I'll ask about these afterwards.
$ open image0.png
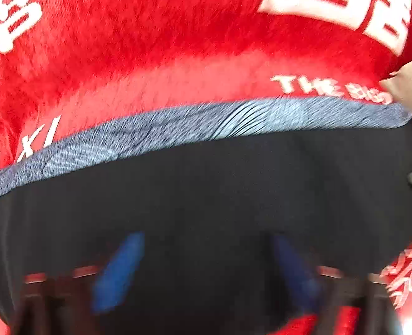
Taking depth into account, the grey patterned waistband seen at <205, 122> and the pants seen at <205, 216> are 7 centimetres apart.
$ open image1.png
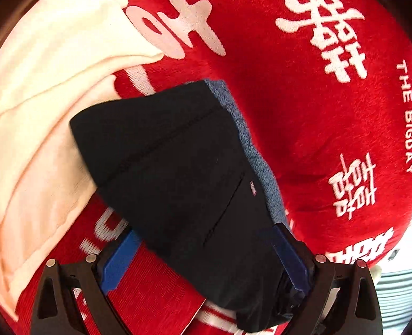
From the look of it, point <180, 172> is 12 centimetres from the camera.
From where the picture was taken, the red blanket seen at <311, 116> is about 22 centimetres away.
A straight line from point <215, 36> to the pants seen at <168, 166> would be 24 centimetres long.
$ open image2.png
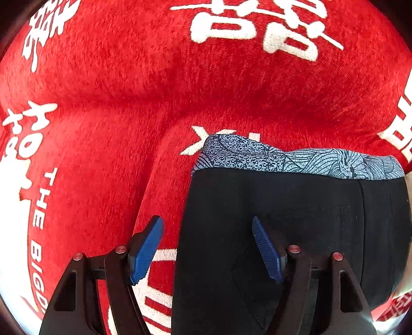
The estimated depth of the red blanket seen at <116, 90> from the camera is 18 centimetres.
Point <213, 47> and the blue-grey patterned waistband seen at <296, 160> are 14 centimetres apart.
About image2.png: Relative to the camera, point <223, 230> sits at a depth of 11 centimetres.
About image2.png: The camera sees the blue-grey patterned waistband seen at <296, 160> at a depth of 12 centimetres.
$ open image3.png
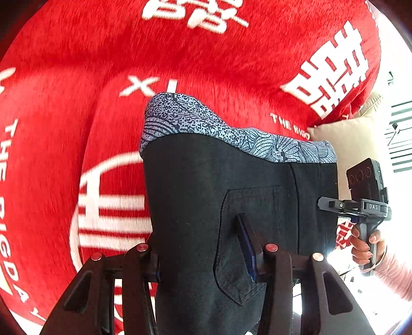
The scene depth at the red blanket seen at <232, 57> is 23 centimetres.
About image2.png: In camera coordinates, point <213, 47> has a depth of 12 centimetres.
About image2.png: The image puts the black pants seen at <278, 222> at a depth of 11 centimetres.
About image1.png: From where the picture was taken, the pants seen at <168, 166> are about 12 centimetres away.
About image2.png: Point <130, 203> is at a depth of 19 centimetres.
